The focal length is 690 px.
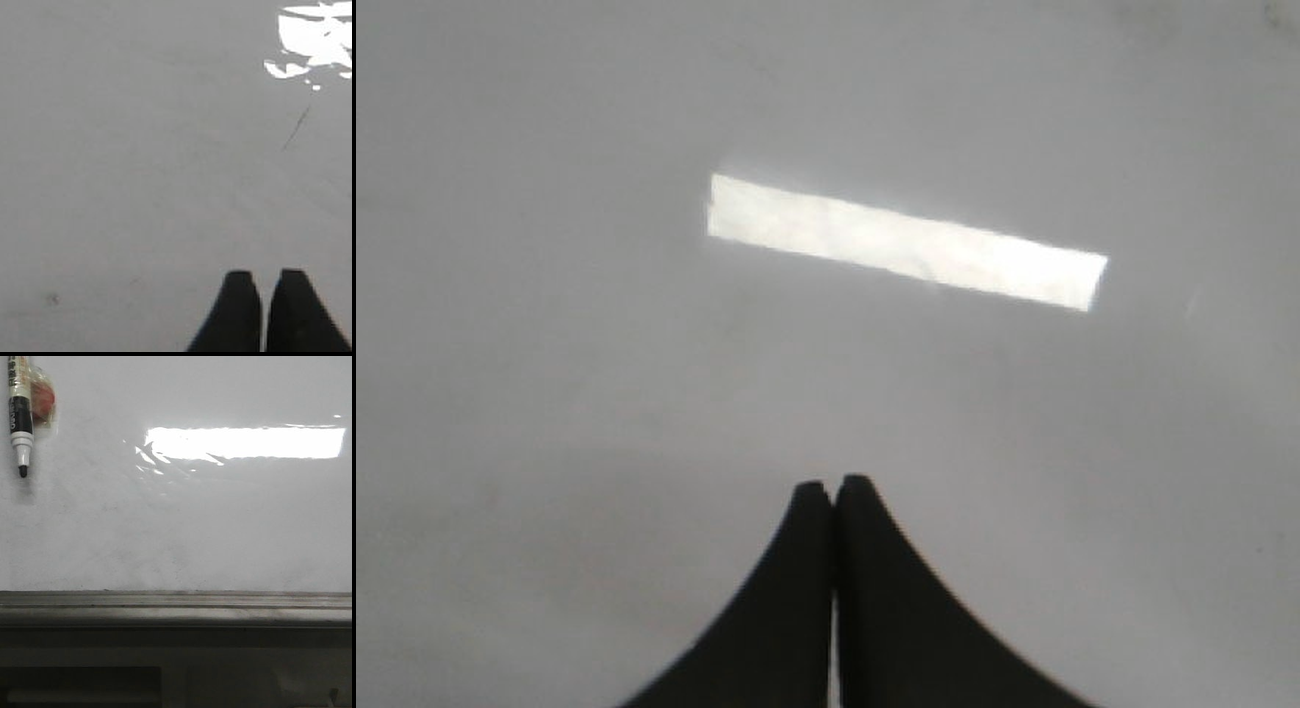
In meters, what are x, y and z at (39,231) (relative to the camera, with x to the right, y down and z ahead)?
(-0.039, 0.016, 0.210)

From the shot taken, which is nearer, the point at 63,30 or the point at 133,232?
the point at 133,232

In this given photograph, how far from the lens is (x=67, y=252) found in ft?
0.678

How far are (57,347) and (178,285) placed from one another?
36 mm

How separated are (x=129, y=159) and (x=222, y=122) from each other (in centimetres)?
3.1

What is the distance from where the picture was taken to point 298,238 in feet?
0.653

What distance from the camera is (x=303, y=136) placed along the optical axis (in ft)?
0.682

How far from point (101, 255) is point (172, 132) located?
0.042 meters

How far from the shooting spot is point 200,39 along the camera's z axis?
0.727 feet

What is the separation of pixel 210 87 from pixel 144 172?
34mm

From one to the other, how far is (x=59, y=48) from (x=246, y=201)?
7.9cm

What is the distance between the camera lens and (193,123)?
0.214m

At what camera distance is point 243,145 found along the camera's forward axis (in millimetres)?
210

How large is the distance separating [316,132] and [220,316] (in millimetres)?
122

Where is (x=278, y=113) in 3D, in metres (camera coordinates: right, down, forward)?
(0.032, -0.019, 0.211)

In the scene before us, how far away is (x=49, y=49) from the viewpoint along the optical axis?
22.7 cm

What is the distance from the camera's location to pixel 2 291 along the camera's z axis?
0.206m

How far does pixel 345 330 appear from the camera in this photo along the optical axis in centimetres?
19.0

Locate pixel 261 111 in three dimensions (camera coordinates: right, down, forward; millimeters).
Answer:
(27, -20, 212)

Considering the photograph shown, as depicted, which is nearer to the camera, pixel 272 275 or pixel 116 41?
pixel 272 275
